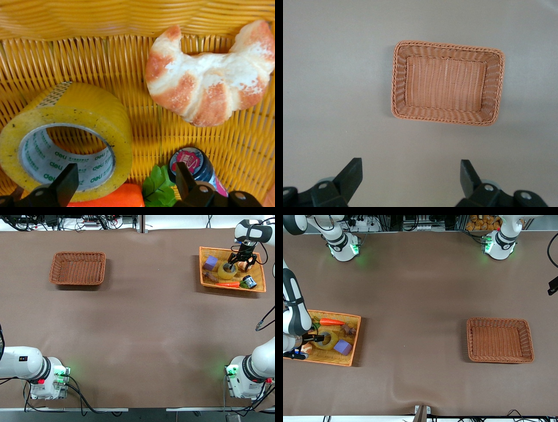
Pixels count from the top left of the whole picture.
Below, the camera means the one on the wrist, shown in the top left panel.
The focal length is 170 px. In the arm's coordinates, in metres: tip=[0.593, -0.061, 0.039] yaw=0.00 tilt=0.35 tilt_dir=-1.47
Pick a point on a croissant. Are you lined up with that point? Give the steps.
Croissant: pixel (210, 81)
Spot straight below the gripper: (127, 164)
Offset right in the picture ≈ 0.065 m
Offset up in the picture ≈ 0.085 m
Picture right, in the arm's axes = (cos(yaw), sin(yaw)) = (cos(0.00), sin(0.00)) = (1.000, 0.000)
Picture up, in the arm's axes = (-sin(yaw), cos(yaw)) = (0.000, 1.000)
Move = offset right × picture right + offset up × picture up = 0.065 × (1.000, 0.000) + 0.085 × (0.000, 1.000) = (0.065, 0.085) m
New position = tip + move = (0.593, -0.061) + (0.065, 0.085) = (0.658, 0.024) m
Length of the move = √(0.065² + 0.085²) = 0.107 m
Lined up (within 0.02 m)? 0.107 ≥ 0.02, so no
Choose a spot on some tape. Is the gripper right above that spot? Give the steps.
Tape: pixel (64, 142)
Spot straight below the gripper: (127, 164)
Offset right in the picture ≈ -0.075 m
Offset up in the picture ≈ 0.000 m
Picture right, in the arm's axes = (cos(yaw), sin(yaw)) = (cos(0.00), sin(0.00)) = (1.000, 0.000)
Picture up, in the arm's axes = (-sin(yaw), cos(yaw)) = (0.000, 1.000)
Move = offset right × picture right + offset up × picture up = -0.075 × (1.000, 0.000) + 0.000 × (0.000, 1.000) = (-0.075, 0.000) m
New position = tip + move = (0.593, -0.061) + (-0.075, 0.000) = (0.518, -0.061) m
Length of the move = √((-0.075)² + 0.000²) = 0.075 m
Lined up (within 0.02 m)? 0.075 ≥ 0.02, so no
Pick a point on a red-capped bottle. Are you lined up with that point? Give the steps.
Red-capped bottle: pixel (191, 163)
Spot straight below the gripper: (127, 164)
Offset right in the picture ≈ 0.070 m
Offset up in the picture ≈ -0.016 m
Picture right, in the arm's axes = (cos(yaw), sin(yaw)) = (cos(0.00), sin(0.00)) = (1.000, 0.000)
Picture up, in the arm's axes = (-sin(yaw), cos(yaw)) = (0.000, 1.000)
Move = offset right × picture right + offset up × picture up = 0.070 × (1.000, 0.000) + (-0.016) × (0.000, 1.000) = (0.070, -0.016) m
New position = tip + move = (0.593, -0.061) + (0.070, -0.016) = (0.663, -0.077) m
Length of the move = √(0.070² + (-0.016)²) = 0.072 m
Lined up (within 0.02 m)? 0.072 ≥ 0.02, so no
